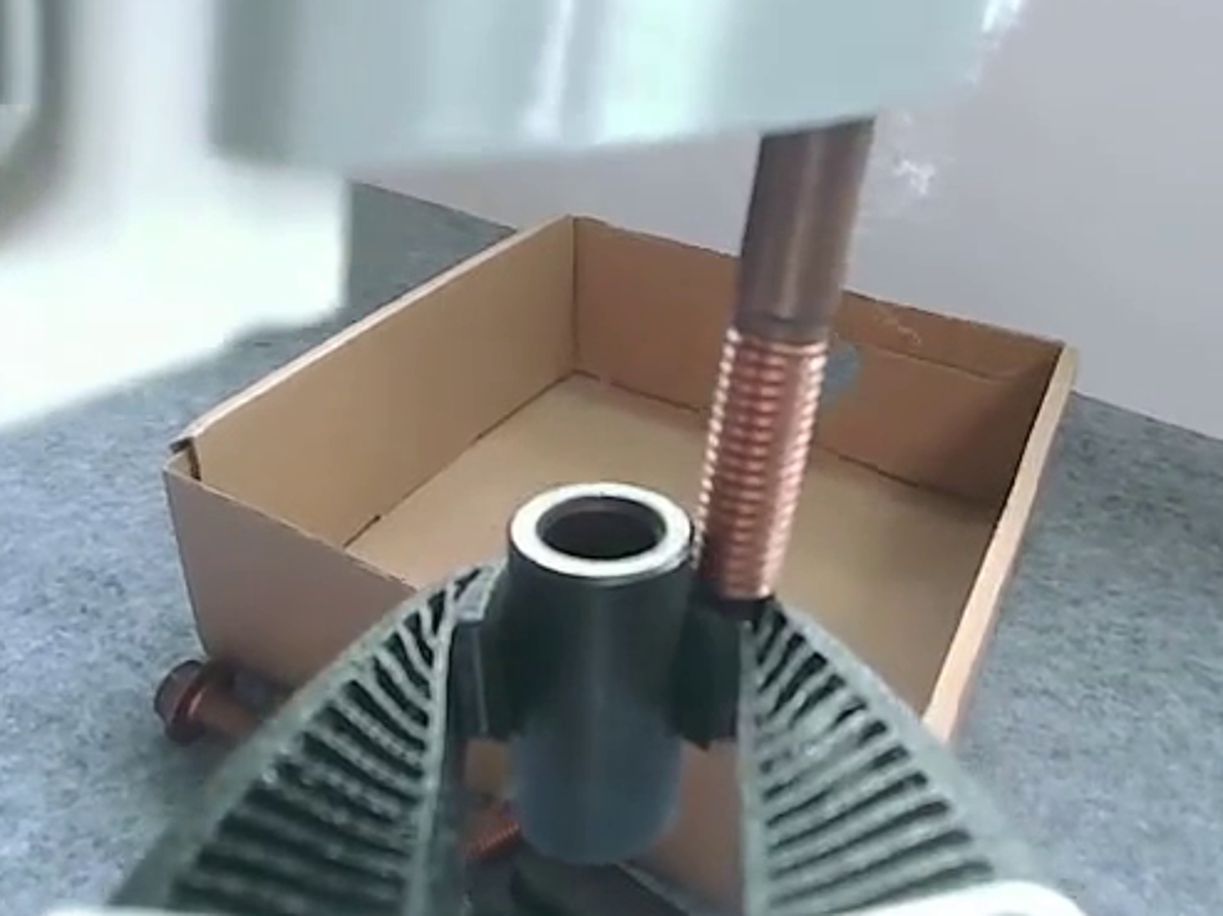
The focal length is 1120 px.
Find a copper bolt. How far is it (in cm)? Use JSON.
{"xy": [199, 703], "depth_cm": 26.6}
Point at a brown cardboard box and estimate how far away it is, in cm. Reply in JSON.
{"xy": [368, 470], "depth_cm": 33.2}
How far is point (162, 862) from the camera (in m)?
0.079
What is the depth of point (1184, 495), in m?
0.404
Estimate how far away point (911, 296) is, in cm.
47.4
